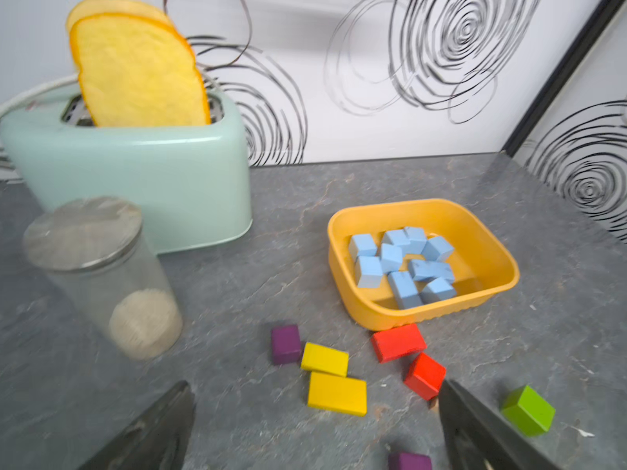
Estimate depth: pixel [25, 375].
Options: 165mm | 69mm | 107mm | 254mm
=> 254mm
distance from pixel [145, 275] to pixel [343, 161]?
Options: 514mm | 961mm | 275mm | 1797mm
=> 514mm
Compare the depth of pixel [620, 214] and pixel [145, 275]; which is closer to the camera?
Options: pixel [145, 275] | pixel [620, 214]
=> pixel [145, 275]
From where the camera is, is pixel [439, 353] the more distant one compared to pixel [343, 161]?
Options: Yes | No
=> No
